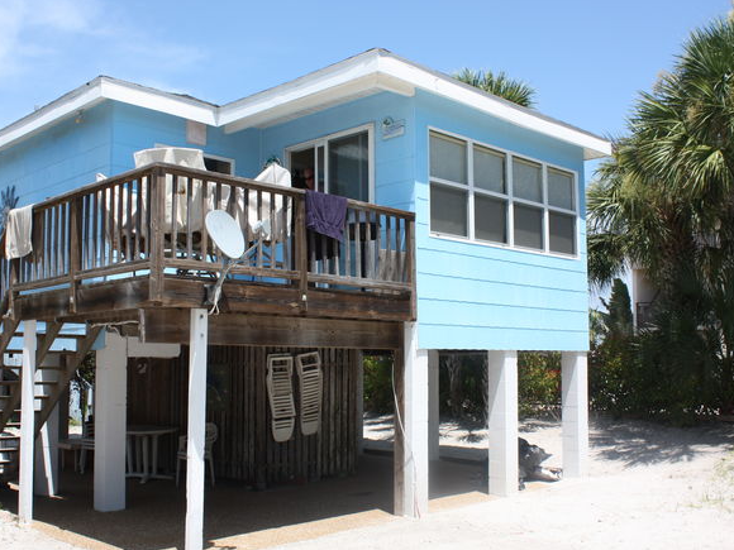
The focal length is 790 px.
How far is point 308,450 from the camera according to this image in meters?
12.6

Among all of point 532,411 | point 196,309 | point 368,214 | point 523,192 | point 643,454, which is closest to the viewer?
point 196,309

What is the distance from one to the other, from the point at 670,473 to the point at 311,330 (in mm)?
6611

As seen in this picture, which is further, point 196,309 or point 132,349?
point 132,349

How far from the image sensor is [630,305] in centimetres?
2638

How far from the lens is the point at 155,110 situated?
10.7 metres

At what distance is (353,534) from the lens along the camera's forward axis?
28.6 ft

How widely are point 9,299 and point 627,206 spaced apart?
38.7 ft

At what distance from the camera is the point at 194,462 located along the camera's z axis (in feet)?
25.0

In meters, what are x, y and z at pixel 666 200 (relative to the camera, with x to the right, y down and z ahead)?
(5.64, -1.41, 15.04)

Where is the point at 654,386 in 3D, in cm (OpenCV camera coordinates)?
(586, 227, 1618)

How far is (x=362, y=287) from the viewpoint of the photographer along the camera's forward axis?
899cm

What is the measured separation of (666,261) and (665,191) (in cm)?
257

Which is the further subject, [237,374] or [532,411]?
[532,411]

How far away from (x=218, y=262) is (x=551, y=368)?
1373 cm

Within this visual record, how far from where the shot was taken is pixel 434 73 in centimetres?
984

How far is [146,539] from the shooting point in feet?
27.9

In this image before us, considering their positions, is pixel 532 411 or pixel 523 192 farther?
pixel 532 411

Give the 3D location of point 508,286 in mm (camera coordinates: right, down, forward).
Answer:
(1992, 161, 11208)

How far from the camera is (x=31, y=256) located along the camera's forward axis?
9.39m

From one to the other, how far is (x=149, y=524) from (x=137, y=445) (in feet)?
12.2

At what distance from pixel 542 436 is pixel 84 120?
37.6 ft

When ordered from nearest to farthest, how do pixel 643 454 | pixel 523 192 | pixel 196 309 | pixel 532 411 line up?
1. pixel 196 309
2. pixel 523 192
3. pixel 643 454
4. pixel 532 411
